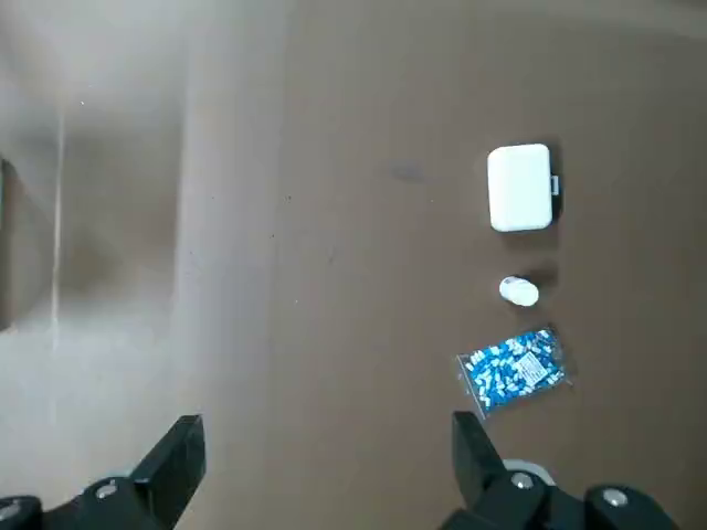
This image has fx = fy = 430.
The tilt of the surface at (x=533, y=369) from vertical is 86 deg.
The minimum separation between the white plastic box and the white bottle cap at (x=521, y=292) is 6.1cm.
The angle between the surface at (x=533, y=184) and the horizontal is 3 deg.
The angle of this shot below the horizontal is 85 deg.
